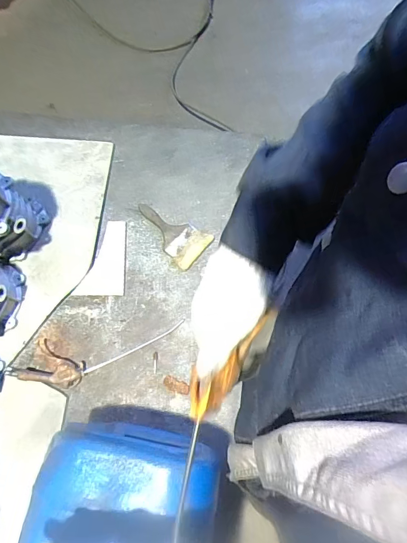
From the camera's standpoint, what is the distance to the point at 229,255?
1.067 ft

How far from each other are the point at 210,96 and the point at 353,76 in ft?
4.115

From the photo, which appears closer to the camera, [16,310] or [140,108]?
[16,310]

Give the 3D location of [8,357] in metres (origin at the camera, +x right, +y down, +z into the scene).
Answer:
(-0.425, 0.187, 0.827)

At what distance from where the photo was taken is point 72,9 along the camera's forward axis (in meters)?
1.590

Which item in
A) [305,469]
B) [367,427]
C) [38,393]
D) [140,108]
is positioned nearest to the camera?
[367,427]

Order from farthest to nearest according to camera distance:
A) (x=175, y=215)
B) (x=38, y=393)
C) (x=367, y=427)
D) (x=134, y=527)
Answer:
(x=175, y=215) → (x=38, y=393) → (x=134, y=527) → (x=367, y=427)

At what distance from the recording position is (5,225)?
737mm

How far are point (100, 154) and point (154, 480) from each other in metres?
0.745

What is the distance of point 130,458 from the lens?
0.568 m

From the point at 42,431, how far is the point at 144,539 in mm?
366

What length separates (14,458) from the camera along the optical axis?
0.783 metres

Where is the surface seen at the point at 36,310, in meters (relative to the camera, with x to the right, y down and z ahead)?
(-0.374, 0.087, 0.850)

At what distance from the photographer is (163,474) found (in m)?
0.563

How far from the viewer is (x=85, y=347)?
0.843m

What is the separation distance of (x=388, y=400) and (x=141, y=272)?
2.526 ft

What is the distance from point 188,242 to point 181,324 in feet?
0.632

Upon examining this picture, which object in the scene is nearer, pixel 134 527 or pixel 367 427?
pixel 367 427

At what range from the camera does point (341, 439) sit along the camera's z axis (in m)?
0.163

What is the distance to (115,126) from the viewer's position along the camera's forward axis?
38.65 inches

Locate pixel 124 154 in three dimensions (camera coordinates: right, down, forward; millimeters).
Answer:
(-201, -297, 965)

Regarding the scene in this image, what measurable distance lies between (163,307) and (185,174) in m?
0.335

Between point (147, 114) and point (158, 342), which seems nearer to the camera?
point (158, 342)
